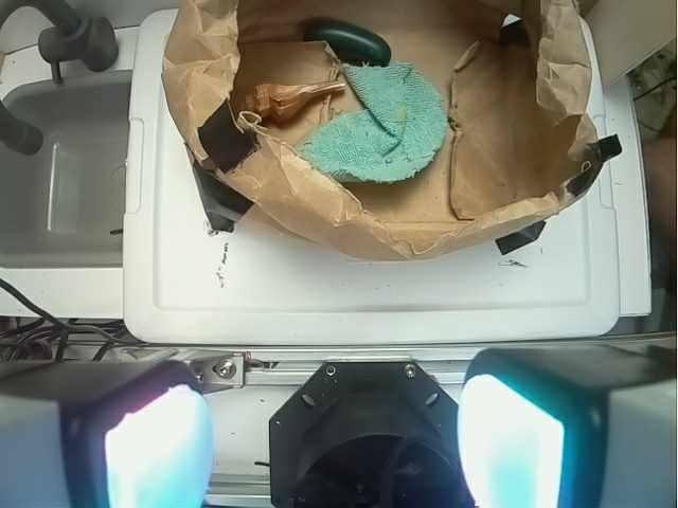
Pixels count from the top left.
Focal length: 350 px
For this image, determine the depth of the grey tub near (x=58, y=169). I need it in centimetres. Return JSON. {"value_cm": 38.3}
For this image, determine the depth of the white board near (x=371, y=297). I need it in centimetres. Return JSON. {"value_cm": 27.7}
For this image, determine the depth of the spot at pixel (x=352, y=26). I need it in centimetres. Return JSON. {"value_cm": 27.6}
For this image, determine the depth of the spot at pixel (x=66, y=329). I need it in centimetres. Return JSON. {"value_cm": 31.0}
